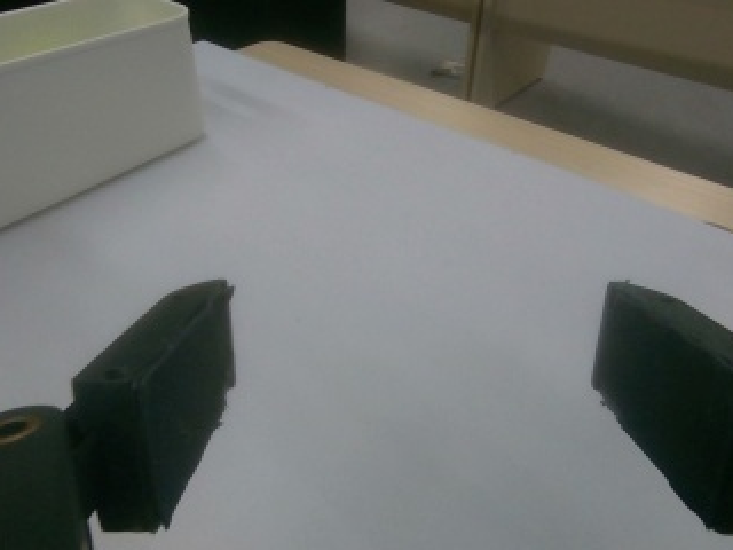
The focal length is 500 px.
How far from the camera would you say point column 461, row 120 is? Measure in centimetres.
47.4 centimetres.

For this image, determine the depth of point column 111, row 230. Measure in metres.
0.321 metres.

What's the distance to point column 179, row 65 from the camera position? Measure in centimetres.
36.0 centimetres.

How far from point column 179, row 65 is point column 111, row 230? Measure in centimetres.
13.2 centimetres.

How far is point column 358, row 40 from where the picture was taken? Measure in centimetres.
249.6 centimetres.

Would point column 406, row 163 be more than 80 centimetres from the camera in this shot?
No.

